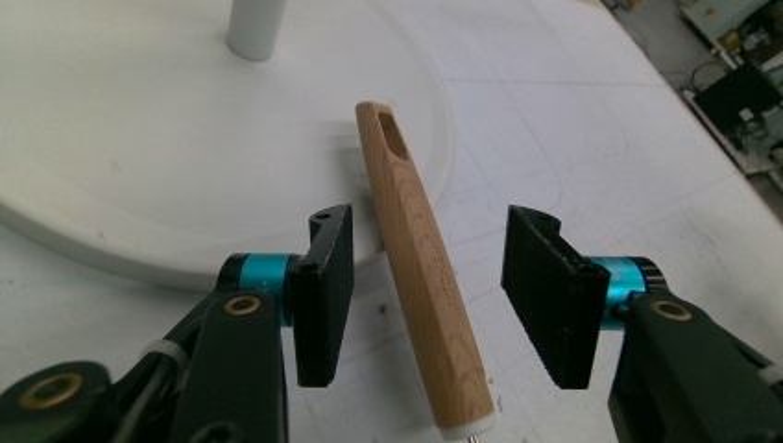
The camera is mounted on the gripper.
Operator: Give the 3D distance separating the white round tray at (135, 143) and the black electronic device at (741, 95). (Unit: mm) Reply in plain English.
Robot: roughly 3569 millimeters
